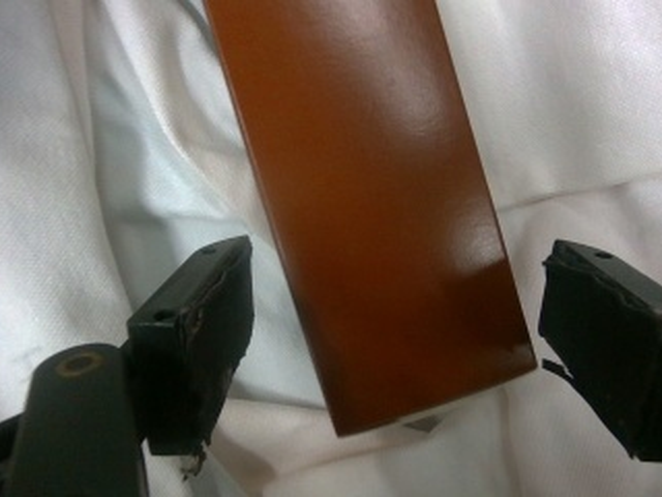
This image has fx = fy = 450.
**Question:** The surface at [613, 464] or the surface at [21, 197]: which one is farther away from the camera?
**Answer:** the surface at [613, 464]

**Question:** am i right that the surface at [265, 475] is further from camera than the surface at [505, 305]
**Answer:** yes

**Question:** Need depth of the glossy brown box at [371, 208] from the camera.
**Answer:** 0.099 m

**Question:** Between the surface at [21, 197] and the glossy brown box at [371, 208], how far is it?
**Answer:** 0.092 m

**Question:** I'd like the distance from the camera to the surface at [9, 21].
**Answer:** 0.122 m

